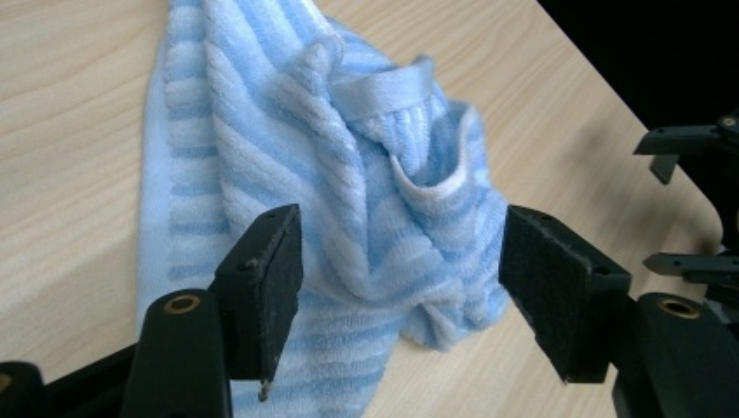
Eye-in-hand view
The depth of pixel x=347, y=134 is 14 centimeters.
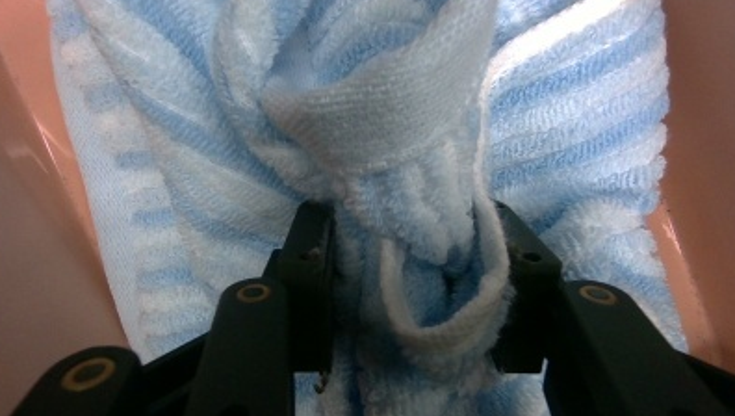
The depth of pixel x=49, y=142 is 12 centimeters.
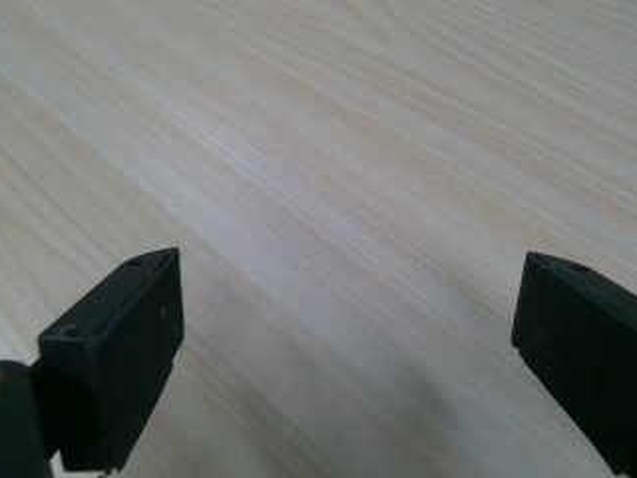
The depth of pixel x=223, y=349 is 12 centimeters.
